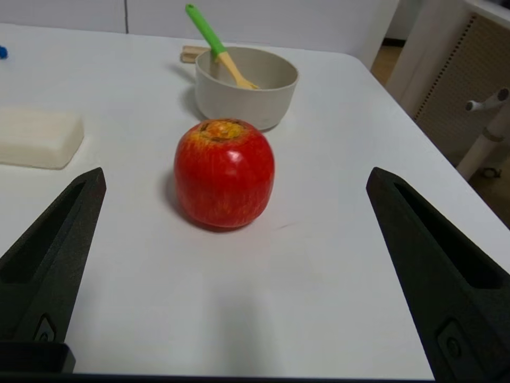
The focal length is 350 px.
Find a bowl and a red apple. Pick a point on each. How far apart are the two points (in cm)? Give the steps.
Bowl: pixel (227, 101), depth: about 35.2 cm
Red apple: pixel (224, 168), depth: about 23.3 cm
Difference across the image: about 7.8 cm
Depth difference = 35.2 - 23.3 = 11.9 cm
Total distance = sqrt(difference across the image^2 + depth difference^2) = sqrt(7.8^2 + 11.9^2) = 14.2 cm
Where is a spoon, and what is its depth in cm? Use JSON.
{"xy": [220, 53], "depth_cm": 39.8}
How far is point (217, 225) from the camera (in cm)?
27.4
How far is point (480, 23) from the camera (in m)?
1.184
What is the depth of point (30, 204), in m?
0.271
